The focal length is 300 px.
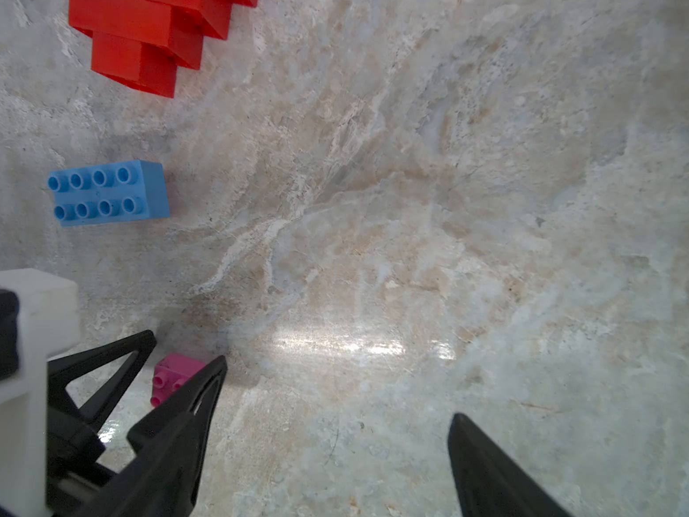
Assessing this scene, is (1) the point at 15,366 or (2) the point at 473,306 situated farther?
(2) the point at 473,306

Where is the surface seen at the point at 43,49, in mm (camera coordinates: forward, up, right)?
(197, 137, -212)

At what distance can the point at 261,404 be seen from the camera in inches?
8.91

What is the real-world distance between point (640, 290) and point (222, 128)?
10.81 inches

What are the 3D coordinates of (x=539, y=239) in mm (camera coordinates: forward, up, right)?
(186, 11, 117)

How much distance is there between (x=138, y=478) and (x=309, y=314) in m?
0.145

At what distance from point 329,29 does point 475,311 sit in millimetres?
186

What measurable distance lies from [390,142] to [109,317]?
247 millimetres

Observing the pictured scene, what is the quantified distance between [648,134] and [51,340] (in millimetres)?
298

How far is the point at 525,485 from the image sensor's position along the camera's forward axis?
0.224 ft

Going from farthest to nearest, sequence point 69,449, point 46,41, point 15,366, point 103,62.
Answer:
point 46,41
point 103,62
point 69,449
point 15,366

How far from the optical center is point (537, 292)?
0.191 m

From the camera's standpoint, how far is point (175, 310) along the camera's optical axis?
220 mm

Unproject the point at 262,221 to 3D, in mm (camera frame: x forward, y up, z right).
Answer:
(202, 23, -57)

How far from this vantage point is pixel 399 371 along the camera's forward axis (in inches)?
8.26

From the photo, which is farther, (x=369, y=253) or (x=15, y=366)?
(x=369, y=253)

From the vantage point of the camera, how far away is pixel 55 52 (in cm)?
19.7

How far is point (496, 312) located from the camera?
0.643ft

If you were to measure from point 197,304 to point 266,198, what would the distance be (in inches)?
3.62

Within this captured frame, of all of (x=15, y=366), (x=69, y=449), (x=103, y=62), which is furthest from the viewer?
(x=103, y=62)

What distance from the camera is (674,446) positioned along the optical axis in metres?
0.198

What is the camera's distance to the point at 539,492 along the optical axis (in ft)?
0.220

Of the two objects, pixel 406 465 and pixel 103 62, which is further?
pixel 406 465
